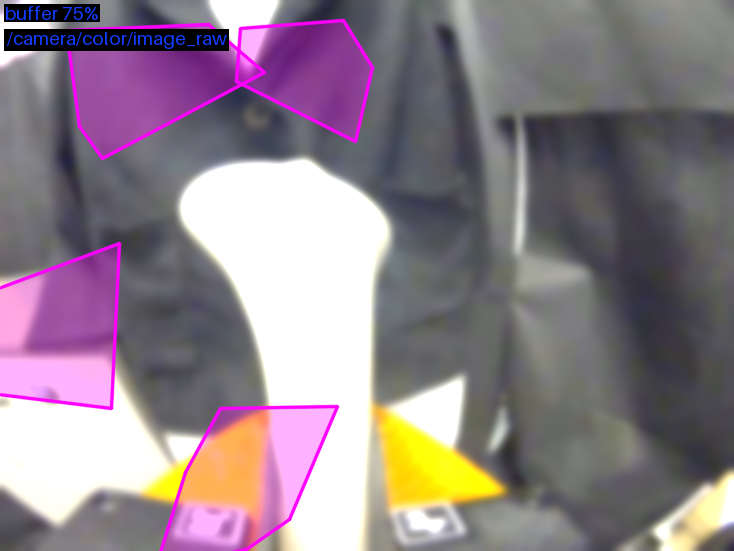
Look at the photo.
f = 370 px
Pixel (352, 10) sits 26.6 centimeters from the camera.
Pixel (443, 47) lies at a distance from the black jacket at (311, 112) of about 17.2 centimeters.
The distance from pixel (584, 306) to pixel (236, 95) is 89.2 centimeters.
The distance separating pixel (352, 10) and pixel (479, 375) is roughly 101.8 centimeters.
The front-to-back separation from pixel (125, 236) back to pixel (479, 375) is 75.3 centimeters.
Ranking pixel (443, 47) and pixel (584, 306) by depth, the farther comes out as pixel (584, 306).
